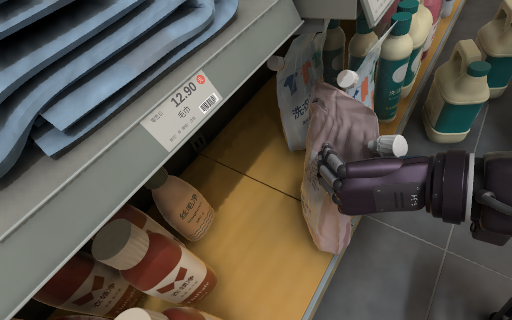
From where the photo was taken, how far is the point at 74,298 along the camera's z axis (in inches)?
13.28

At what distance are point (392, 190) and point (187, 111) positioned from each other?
191mm

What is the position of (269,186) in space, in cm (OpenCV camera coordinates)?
(3.0, 5.8, 53.8)

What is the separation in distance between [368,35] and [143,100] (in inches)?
17.62

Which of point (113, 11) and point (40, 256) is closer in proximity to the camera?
point (40, 256)

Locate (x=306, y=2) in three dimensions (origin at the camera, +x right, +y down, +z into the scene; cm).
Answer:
(4.3, -13.6, 21.2)

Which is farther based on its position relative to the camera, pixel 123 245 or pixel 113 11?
pixel 123 245

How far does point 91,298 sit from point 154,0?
1.324 ft

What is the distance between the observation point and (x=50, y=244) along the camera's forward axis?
120 mm

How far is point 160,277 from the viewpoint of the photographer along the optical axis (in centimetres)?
31.1

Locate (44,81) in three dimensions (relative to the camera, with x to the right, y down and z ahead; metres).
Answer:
(-0.111, -0.041, 0.129)

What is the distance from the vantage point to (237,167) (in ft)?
1.934

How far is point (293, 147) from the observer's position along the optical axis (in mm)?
565

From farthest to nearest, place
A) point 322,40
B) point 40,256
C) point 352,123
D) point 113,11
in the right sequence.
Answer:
1. point 322,40
2. point 352,123
3. point 113,11
4. point 40,256

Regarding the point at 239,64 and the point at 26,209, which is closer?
the point at 26,209

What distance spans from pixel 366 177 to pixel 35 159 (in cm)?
25.3

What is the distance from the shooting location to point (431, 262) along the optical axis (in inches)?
18.96

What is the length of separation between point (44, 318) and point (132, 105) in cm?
56.7

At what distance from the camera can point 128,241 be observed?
0.256 meters

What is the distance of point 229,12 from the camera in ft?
0.642

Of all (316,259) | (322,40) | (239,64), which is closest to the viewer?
(239,64)

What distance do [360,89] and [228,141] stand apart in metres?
0.363

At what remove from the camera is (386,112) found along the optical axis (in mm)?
535
